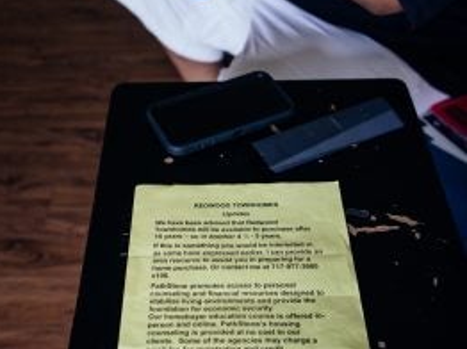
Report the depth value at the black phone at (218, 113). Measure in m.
1.383
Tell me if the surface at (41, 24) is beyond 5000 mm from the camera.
no
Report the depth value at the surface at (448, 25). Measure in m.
1.753
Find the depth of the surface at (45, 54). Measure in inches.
106.2
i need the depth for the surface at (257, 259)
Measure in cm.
125.7
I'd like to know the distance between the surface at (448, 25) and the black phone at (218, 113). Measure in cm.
55.2
